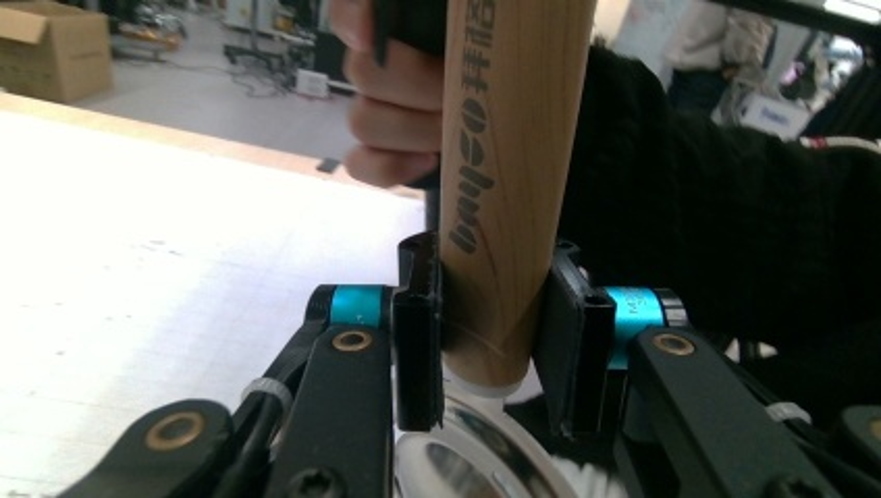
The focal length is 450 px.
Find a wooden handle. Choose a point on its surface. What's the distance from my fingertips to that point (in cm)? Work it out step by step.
Where the fingertips would meet: pixel (482, 273), depth ≈ 11.2 cm
Wooden handle: pixel (518, 42), depth ≈ 6.9 cm
Forward = object depth - fingertip depth = 6.9 - 11.2 = -4.3 cm
Right of the fingertips ≈ 0.2 cm
Down from the fingertips ≈ -3.8 cm
Total distance = √(forward² + right² + down²) = √((-4.3)² + 0.2² + (-3.8)²) = 5.7 cm
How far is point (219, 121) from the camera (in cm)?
230.5
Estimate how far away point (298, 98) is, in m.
3.000
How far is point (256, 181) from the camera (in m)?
0.475
